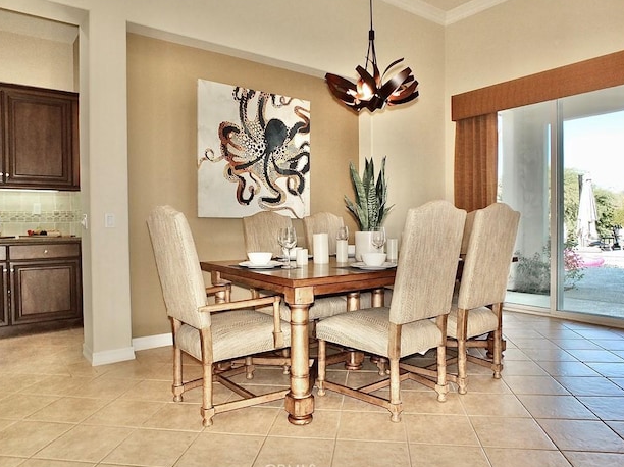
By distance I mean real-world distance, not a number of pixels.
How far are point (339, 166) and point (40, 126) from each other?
2.95m

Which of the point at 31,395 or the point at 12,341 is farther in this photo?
the point at 12,341

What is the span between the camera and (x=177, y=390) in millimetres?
2460

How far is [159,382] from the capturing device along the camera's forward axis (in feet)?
9.18

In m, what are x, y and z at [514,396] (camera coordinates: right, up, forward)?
(1.12, -0.90, 2.53)

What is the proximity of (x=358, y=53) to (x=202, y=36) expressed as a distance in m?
1.67

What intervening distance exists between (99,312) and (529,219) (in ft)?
14.0

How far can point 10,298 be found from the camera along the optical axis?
13.3ft

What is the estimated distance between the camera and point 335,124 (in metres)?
4.82

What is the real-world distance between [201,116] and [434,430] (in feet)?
9.56

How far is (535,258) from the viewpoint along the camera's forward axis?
16.1 feet

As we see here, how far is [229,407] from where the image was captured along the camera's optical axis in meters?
2.21

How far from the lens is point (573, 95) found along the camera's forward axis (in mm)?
4375

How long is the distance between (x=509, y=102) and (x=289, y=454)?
14.1 feet

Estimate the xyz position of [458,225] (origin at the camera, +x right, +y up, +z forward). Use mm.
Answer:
(739, 39, 2322)

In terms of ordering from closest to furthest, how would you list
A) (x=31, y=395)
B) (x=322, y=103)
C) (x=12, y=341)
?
1. (x=31, y=395)
2. (x=12, y=341)
3. (x=322, y=103)

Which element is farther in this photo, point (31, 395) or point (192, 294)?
point (31, 395)

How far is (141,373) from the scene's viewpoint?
2974 mm

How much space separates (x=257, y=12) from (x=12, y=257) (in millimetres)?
3040

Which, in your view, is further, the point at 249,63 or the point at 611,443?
the point at 249,63

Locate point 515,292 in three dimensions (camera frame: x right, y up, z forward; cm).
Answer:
(226, -65, 511)

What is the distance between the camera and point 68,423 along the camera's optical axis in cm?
222

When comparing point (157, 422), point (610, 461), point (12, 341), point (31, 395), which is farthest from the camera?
point (12, 341)
